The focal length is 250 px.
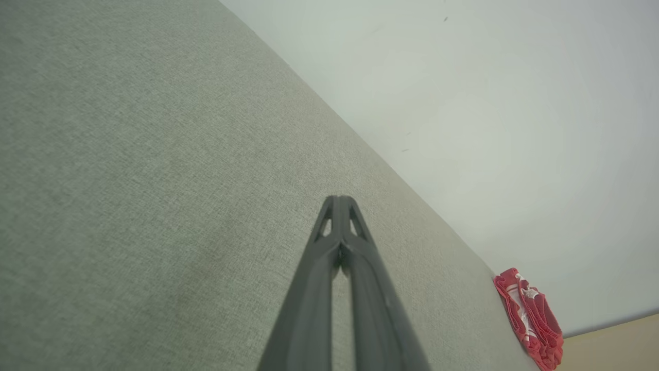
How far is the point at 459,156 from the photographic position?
0.669 m

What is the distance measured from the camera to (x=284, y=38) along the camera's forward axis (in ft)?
1.811

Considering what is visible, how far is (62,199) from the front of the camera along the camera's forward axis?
12.3 centimetres

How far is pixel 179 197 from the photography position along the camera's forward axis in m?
0.164

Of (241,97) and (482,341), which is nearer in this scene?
(241,97)

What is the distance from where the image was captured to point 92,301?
0.114m

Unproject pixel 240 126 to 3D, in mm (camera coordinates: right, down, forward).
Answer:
(-83, -66, 236)

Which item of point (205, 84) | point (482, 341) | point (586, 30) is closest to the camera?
point (205, 84)

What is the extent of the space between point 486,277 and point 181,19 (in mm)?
705

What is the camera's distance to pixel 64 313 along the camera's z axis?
0.105 meters

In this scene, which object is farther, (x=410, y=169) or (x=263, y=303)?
(x=410, y=169)

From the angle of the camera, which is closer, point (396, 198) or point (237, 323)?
point (237, 323)

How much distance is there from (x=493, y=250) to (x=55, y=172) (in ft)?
3.401

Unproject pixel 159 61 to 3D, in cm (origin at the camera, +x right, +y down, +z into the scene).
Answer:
(-14.8, -11.8, 21.3)

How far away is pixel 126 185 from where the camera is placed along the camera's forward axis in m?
0.147

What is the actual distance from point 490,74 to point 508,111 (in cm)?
10.7

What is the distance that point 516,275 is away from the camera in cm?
56.9

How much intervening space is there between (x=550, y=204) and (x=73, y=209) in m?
0.992

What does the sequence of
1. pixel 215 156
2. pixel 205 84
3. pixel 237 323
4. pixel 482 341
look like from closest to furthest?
pixel 237 323
pixel 215 156
pixel 205 84
pixel 482 341

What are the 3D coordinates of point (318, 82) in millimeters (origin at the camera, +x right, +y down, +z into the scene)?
(-23, -272, 600)

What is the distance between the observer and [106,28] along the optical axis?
194 mm

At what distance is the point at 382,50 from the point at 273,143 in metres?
0.432

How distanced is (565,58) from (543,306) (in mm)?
529
